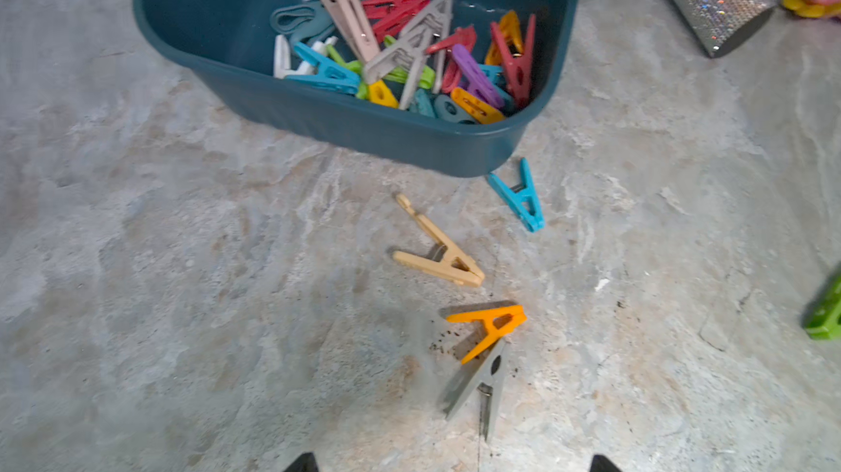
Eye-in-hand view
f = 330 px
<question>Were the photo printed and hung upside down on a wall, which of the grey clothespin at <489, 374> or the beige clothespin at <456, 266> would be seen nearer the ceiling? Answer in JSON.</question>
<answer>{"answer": "the grey clothespin"}</answer>
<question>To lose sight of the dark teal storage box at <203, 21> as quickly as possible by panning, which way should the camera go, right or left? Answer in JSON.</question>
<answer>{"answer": "right"}</answer>
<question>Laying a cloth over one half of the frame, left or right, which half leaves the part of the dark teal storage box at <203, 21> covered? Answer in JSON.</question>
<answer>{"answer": "left"}</answer>
